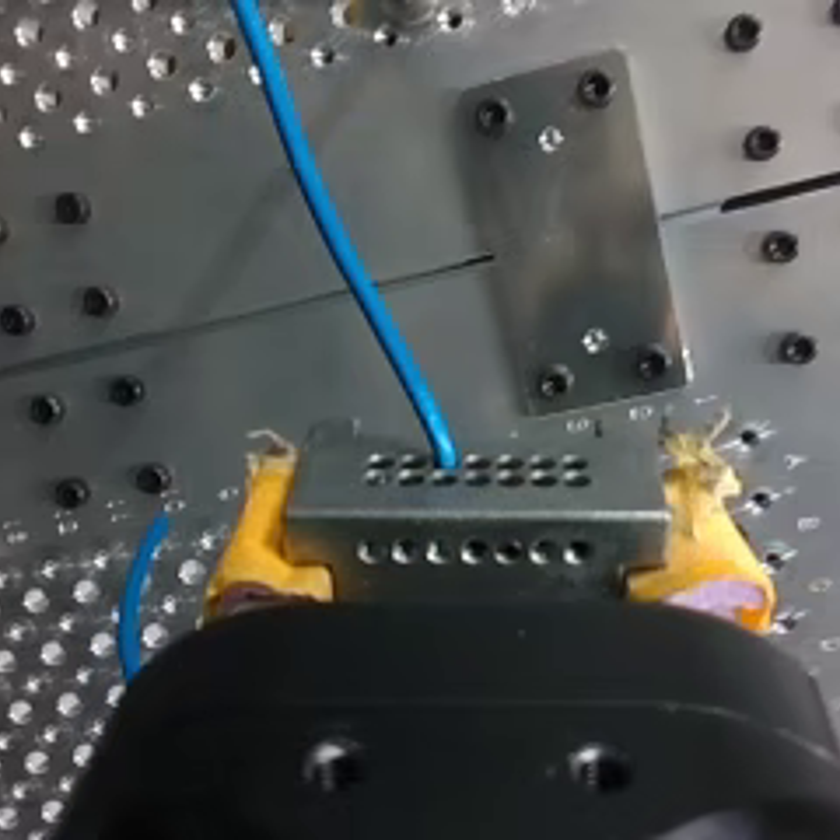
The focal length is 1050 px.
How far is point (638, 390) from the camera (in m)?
0.333
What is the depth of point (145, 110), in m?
0.347
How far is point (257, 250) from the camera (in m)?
0.347
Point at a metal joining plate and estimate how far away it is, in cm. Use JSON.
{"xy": [568, 225], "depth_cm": 32.6}
